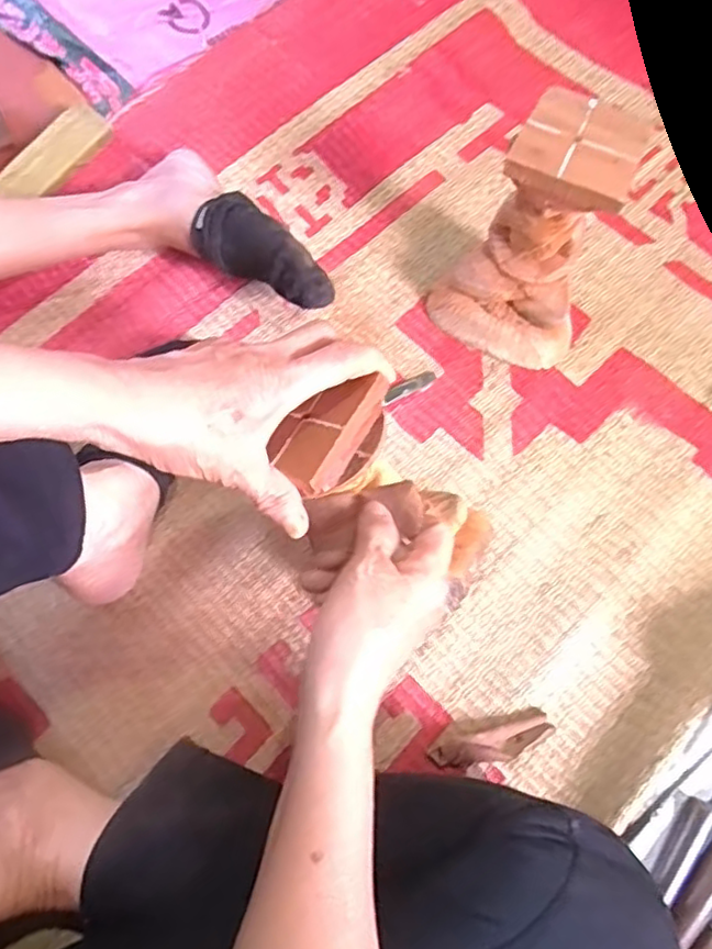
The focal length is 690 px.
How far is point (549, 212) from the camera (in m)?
0.464
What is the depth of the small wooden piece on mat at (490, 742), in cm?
46.9
